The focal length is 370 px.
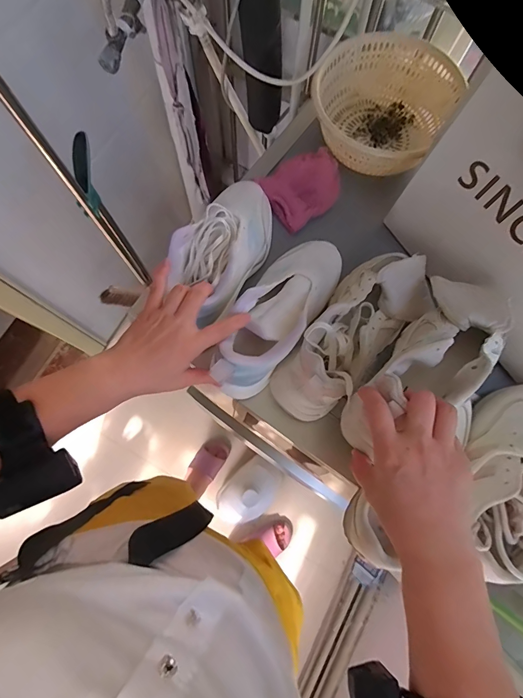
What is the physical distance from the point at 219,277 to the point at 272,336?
98 millimetres

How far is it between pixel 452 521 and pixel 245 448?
97.8cm

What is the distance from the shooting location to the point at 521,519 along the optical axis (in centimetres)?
38.9

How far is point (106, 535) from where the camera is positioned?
0.36m

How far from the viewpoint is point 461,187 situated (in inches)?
17.67

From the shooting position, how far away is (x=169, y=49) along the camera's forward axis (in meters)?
0.69

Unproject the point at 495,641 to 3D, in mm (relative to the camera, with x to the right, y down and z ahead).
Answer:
(161, 200, 252)

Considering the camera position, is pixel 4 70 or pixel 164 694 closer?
pixel 164 694

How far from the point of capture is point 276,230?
566mm

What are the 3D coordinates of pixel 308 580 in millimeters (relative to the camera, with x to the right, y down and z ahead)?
(146, 722, 1145)

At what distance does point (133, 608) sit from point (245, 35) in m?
0.71

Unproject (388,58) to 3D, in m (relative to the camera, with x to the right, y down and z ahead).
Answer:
(0.198, -0.452, 0.571)

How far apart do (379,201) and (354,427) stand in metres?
0.38

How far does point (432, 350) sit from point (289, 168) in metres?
0.36

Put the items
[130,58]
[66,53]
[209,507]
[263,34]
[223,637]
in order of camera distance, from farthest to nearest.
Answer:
[209,507], [130,58], [66,53], [263,34], [223,637]

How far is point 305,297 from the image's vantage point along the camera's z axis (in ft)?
1.53

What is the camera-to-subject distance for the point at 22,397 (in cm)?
32.9

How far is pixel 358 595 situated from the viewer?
109.7cm

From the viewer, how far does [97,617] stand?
0.771 ft

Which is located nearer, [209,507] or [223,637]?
[223,637]

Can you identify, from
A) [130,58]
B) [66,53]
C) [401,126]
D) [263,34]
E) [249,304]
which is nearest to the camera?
[249,304]

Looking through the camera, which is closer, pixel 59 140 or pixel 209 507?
pixel 59 140

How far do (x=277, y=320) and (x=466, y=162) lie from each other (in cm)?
28.5
